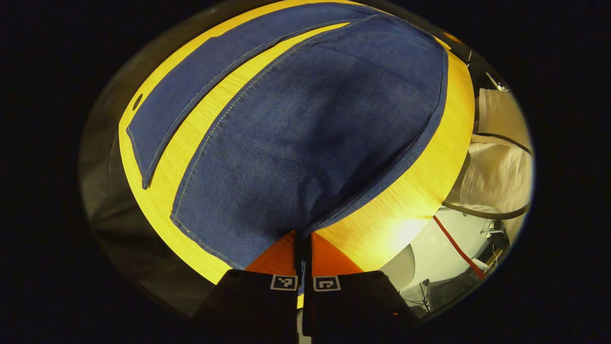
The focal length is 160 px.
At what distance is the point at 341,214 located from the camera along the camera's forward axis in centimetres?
13.2

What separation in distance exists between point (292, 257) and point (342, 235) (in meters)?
0.065

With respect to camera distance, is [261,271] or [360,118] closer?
[261,271]

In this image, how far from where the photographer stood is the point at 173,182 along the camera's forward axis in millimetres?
152

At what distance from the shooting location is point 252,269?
0.244 feet

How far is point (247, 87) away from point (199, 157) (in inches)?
4.21

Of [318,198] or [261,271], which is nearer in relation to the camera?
[261,271]

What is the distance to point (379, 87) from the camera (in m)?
0.125

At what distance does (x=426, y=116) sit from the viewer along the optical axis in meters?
0.123

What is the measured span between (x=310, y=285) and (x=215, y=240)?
0.140m

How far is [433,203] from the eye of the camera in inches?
5.19

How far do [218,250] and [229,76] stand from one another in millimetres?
252

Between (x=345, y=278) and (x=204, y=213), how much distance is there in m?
0.162

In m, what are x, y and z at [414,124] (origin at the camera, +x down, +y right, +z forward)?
(-0.062, 0.118, 0.125)

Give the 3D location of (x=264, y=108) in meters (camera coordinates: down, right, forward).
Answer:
(-0.077, -0.041, 0.135)

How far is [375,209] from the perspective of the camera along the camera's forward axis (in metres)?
0.135

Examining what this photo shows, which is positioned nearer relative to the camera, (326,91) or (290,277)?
(290,277)

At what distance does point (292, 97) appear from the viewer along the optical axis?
0.133 meters

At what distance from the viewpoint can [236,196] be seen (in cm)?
14.0

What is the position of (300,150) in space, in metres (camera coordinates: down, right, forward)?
(-0.026, -0.005, 0.135)

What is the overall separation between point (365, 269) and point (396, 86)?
9.82 inches
